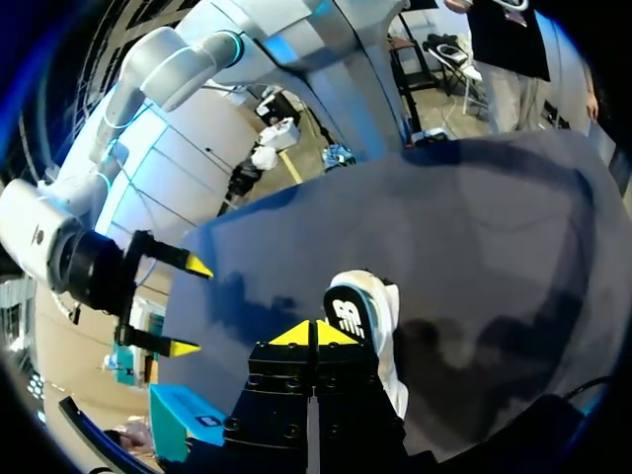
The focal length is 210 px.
### Looking at this photo, what's the depth of pixel <158, 325>?
about 141.5cm

### For my depth test, please say which of pixel <409, 285> and pixel <371, 309> is the farther object.
pixel <409, 285>

### Give the depth of pixel <296, 295> relative to the camera.
about 41.6cm

### what depth is pixel <246, 128> at
about 250.6cm

